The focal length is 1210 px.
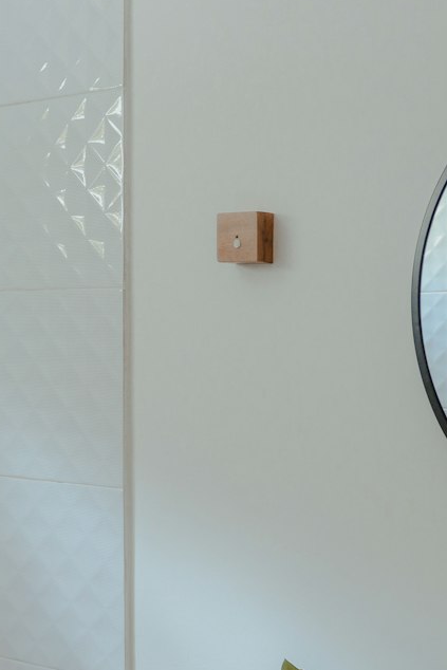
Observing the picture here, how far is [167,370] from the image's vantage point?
2.04m

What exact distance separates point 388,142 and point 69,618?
1008 mm

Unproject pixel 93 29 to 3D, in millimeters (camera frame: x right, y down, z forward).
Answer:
(-230, -541, 2125)

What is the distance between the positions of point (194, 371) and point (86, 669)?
575 mm

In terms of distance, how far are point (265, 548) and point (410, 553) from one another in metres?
0.25

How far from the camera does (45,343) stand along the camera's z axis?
2.18m

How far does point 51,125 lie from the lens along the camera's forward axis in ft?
7.15

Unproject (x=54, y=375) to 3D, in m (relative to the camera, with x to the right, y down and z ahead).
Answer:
(-0.30, 0.07, 2.17)

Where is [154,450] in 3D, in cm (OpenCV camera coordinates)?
(-12, 20, 205)

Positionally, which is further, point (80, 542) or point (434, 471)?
point (80, 542)

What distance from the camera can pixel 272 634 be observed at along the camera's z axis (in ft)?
6.27

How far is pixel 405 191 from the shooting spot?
1794 mm

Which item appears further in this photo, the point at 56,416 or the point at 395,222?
the point at 56,416

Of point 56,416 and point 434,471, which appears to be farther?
point 56,416

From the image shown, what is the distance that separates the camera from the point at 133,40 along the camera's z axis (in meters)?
2.08

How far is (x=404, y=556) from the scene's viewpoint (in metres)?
1.79

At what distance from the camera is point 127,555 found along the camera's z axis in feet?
6.79

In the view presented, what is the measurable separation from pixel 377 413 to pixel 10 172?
864 mm

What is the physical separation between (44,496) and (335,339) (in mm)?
654

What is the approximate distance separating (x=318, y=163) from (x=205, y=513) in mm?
597

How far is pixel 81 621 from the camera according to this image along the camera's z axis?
2132mm
